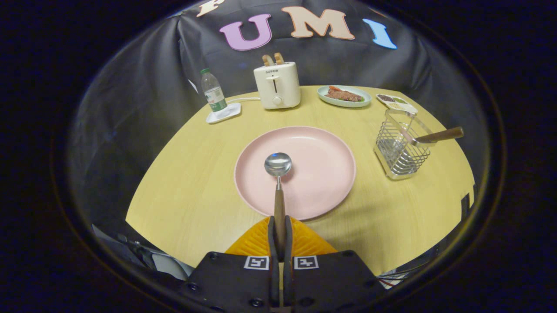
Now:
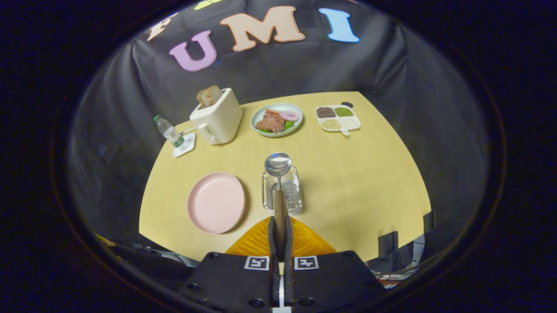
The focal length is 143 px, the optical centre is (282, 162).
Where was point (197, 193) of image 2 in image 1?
[254, 153]
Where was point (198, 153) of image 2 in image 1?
[245, 119]
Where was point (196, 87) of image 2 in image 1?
[241, 66]
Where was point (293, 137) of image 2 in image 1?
[364, 110]
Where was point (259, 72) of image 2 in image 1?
[314, 59]
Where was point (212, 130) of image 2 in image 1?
[280, 87]
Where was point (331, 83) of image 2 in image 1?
[378, 80]
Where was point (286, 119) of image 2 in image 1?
[356, 94]
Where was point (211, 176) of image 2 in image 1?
[281, 131]
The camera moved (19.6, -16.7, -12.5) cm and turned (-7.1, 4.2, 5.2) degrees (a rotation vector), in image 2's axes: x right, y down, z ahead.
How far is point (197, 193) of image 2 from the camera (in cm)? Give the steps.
Match in image 1: (254, 153)
Lens distortion: too large to triangulate
Depth by eye ~ 40.3 cm
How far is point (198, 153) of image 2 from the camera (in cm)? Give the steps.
Match in image 1: (245, 119)
Lens distortion: too large to triangulate
Depth by eye ~ 53.9 cm
